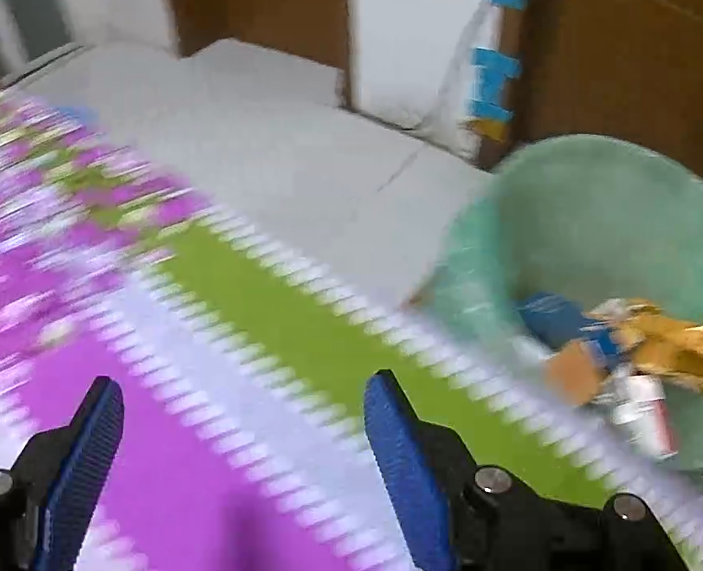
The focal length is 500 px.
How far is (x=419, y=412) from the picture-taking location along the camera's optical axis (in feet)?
0.630

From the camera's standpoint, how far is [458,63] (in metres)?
1.238

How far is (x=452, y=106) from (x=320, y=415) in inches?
52.01

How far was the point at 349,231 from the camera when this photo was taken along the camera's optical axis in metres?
1.263

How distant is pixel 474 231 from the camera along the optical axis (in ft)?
0.870

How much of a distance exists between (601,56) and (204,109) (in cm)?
131.4

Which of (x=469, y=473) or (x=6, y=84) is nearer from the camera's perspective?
(x=469, y=473)

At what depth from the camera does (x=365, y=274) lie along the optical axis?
1179 mm

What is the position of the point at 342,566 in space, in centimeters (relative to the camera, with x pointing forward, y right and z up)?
(15.5, 0.1, -9.8)

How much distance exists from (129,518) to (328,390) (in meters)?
0.094

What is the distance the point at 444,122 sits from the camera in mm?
1407

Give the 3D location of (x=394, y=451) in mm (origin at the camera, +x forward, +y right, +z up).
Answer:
(104, 10, -36)

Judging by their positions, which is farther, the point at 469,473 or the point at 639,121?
the point at 639,121

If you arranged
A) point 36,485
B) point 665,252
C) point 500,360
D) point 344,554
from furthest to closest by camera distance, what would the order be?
point 665,252 → point 500,360 → point 344,554 → point 36,485

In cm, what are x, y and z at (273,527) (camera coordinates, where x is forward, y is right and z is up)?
(16.2, -2.5, -8.8)

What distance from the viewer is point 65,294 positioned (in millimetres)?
221

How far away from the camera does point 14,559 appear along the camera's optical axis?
0.053 m

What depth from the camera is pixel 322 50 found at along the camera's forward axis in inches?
68.41

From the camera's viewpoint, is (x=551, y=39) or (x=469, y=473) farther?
(x=551, y=39)

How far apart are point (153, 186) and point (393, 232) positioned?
1021mm

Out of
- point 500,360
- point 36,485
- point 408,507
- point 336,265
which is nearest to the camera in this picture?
point 36,485

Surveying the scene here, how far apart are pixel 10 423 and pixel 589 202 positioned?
408mm

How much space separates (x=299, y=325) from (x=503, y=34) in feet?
3.819
